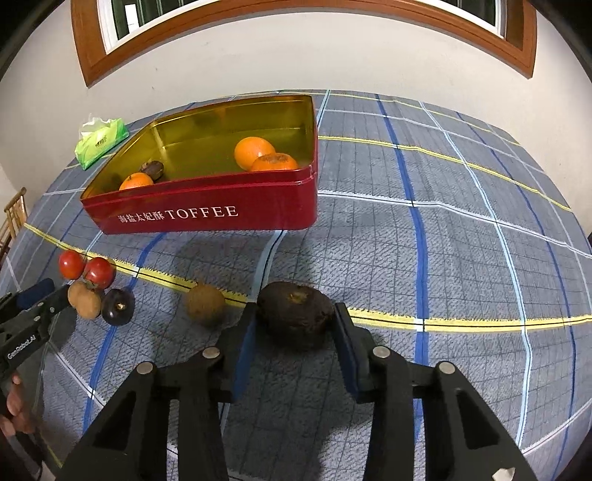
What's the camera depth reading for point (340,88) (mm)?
482
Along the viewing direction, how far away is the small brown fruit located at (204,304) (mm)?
116
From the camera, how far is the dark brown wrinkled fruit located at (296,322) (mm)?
101
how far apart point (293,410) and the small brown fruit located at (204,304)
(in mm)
74
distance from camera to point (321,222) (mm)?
169
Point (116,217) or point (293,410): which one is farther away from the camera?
point (116,217)
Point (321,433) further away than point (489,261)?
No.
